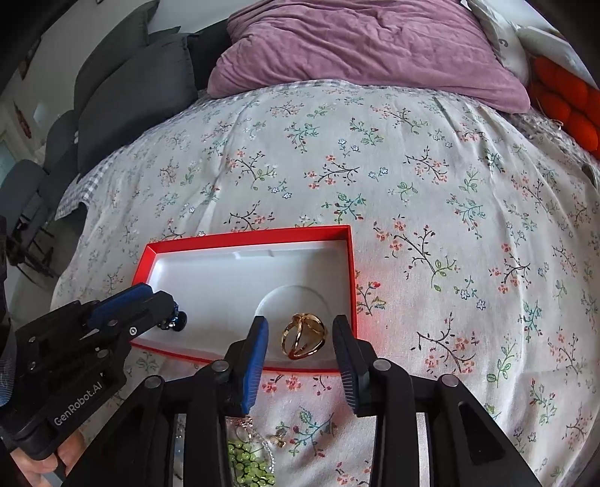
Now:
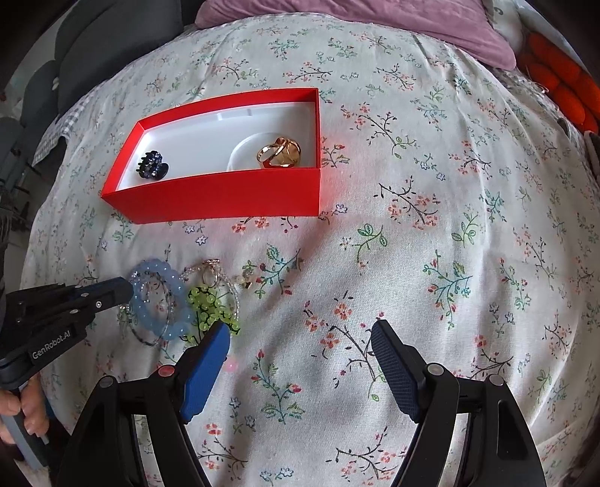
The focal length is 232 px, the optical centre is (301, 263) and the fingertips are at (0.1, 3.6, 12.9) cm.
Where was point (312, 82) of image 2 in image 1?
[338, 184]
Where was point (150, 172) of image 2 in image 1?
[168, 325]
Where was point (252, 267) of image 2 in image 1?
[285, 428]
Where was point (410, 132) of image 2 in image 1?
[450, 250]
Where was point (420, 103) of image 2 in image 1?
[457, 201]
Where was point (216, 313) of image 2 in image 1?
[252, 466]
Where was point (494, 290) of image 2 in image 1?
[521, 414]
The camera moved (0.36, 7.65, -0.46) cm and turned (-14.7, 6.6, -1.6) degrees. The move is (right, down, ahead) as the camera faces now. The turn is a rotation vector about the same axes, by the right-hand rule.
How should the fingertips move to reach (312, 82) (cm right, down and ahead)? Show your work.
Same point in image 1: (338, 184)
Lens distortion: too large to triangulate
Depth ≈ 21.1 cm
Right of the camera ≈ 1.3 cm
Down from the camera ≈ -21.4 cm
From the fingertips = (right, down, depth) − fingertips = (1.3, -21.4, 21.1) − (0.1, 3.6, 12.9) = (1.2, -25.0, 8.2) cm
Would the fingertips close on that exact spot? no
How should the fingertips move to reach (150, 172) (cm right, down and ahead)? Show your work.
Same point in image 1: (168, 325)
Lens distortion: too large to triangulate
Depth ≈ 14.4 cm
Right of the camera ≈ -11.8 cm
Down from the camera ≈ -7.2 cm
From the fingertips = (right, down, depth) − fingertips = (-11.8, -7.2, 14.4) − (0.1, 3.6, 12.9) = (-11.9, -10.8, 1.5) cm
Would the fingertips close on that exact spot? no
